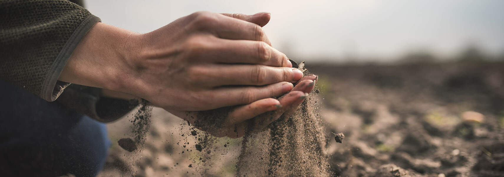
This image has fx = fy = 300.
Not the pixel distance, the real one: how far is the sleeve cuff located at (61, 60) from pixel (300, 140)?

Approximately 253 mm

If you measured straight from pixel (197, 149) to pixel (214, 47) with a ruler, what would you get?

Approximately 133 mm

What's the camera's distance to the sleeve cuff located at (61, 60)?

Approximately 277 mm

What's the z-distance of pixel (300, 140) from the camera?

Approximately 341 mm

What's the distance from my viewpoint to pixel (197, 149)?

Approximately 340 mm

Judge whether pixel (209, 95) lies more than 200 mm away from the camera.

Yep

